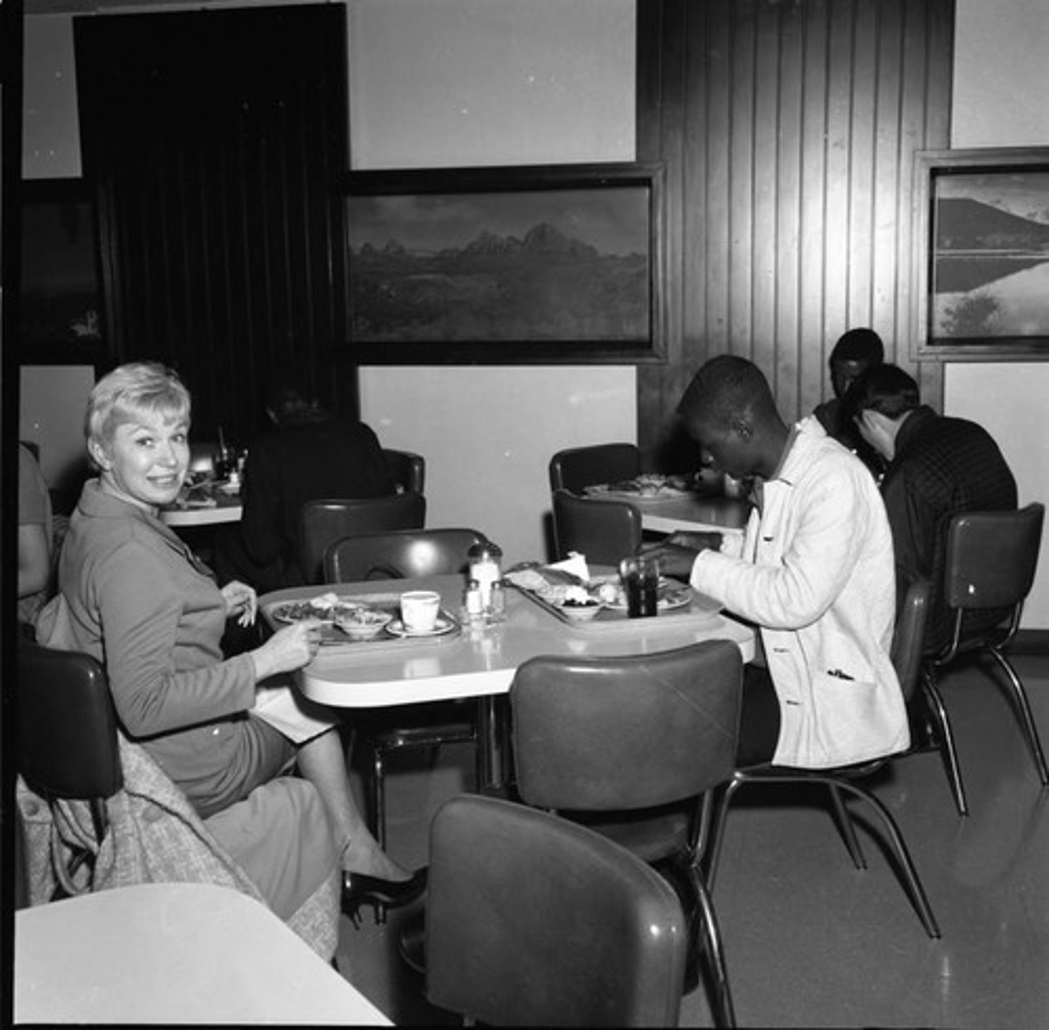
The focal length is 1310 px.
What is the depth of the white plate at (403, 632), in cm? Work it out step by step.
Endpoints: (387, 632), (457, 623)
Actual size ≈ 14.3 cm
Size in pixels = √((457 − 387)² + (632 − 623)²) = 71 px
Depth = focal length × actual size ÷ size in pixels = 1310 × 14.3 ÷ 71 = 263.8 cm
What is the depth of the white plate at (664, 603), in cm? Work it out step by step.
Endpoints: (606, 603), (690, 603)
Actual size ≈ 18.2 cm
Size in pixels = 690 − 606 = 84 px
Depth = focal length × actual size ÷ size in pixels = 1310 × 18.2 ÷ 84 = 283.8 cm
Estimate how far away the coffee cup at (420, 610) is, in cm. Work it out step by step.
Endpoints: (420, 590), (420, 635)
Actual size ≈ 9.0 cm
Size in pixels = 635 − 590 = 45 px
Depth = focal length × actual size ÷ size in pixels = 1310 × 9.0 ÷ 45 = 262.0 cm
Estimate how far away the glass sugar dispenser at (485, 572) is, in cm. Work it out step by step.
Endpoints: (484, 539), (485, 612)
Actual size ≈ 15.8 cm
Size in pixels = √((485 − 484)² + (612 − 539)²) = 73 px
Depth = focal length × actual size ÷ size in pixels = 1310 × 15.8 ÷ 73 = 283.5 cm
